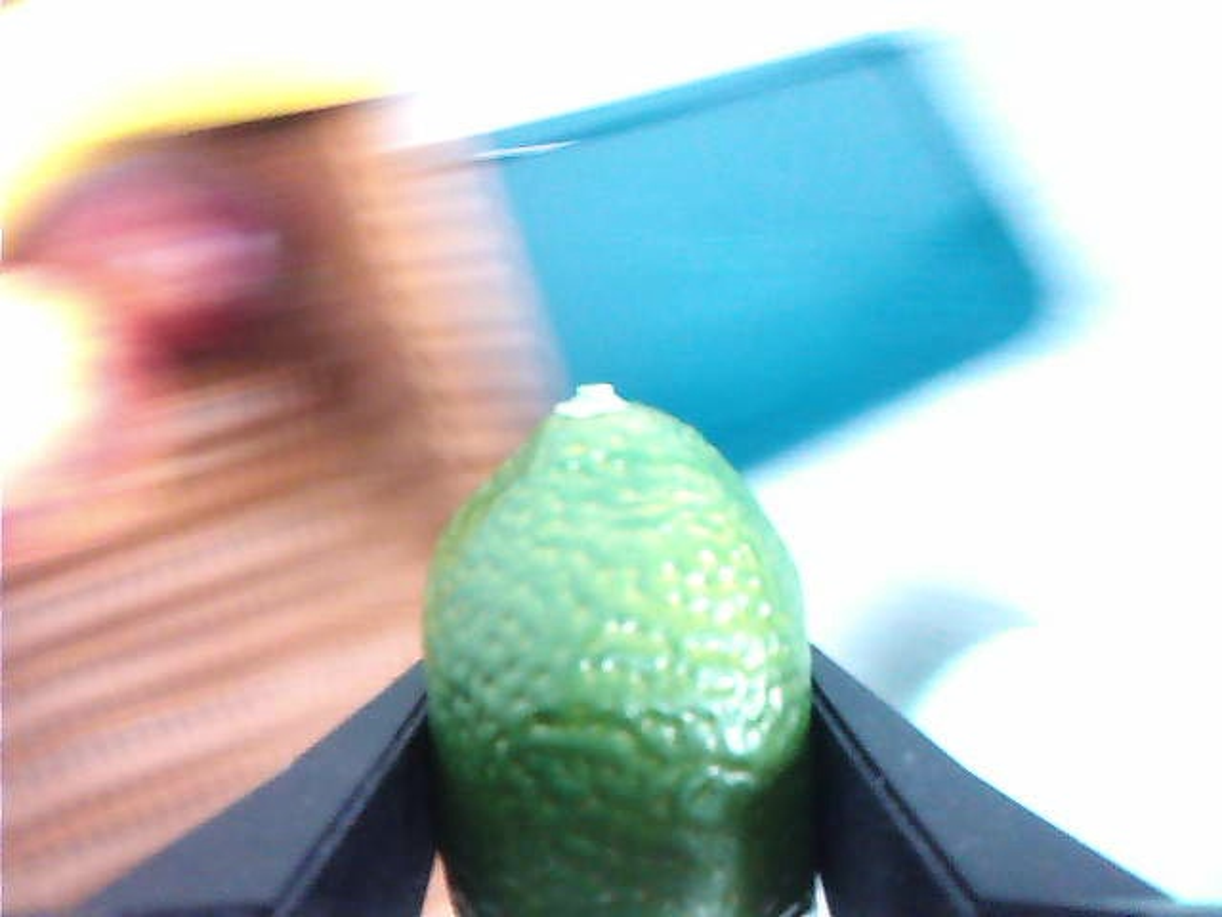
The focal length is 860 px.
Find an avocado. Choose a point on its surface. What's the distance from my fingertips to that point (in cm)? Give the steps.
Where the fingertips would meet: pixel (632, 668), depth ~ 12.3 cm
Avocado: pixel (621, 652), depth ~ 8.6 cm
Ahead = object depth - fingertip depth = 8.6 - 12.3 = -3.7 cm
Right of the fingertips ~ -0.1 cm
Down from the fingertips ~ -1.1 cm
Total distance = sqrt(ahead**2 + right**2 + down**2) = sqrt((-3.7)**2 + (-0.1)**2 + (-1.1)**2) = 3.9 cm
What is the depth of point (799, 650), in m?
0.10
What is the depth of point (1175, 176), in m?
0.44
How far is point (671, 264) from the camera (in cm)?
34.9
